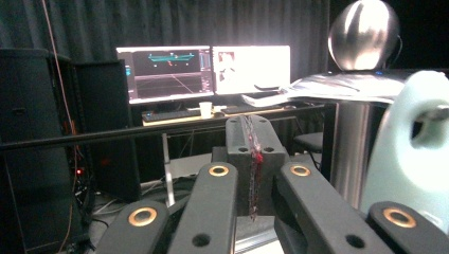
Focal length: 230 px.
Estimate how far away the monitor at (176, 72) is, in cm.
149.6
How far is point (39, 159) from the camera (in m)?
1.13
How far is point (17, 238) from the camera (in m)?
1.01
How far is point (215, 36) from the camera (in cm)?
201.1
